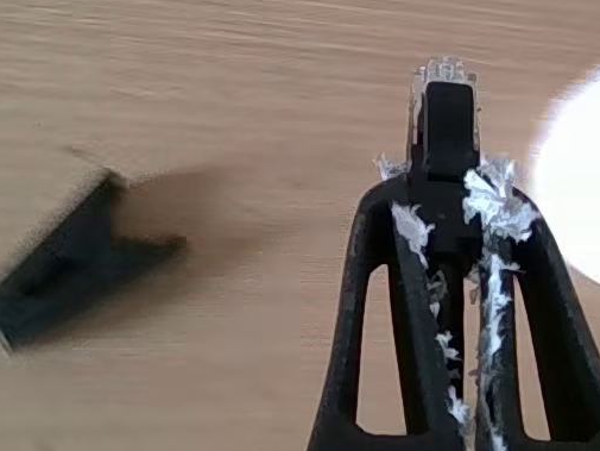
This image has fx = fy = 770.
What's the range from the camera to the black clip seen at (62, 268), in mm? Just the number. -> 231
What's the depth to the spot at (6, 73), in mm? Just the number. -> 261
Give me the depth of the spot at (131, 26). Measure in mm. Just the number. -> 268
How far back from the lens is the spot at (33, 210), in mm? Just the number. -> 253
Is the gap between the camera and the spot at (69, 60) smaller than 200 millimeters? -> No
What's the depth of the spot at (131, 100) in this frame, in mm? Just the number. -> 263
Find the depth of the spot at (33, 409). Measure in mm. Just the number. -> 242
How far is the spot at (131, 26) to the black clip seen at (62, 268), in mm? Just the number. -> 88
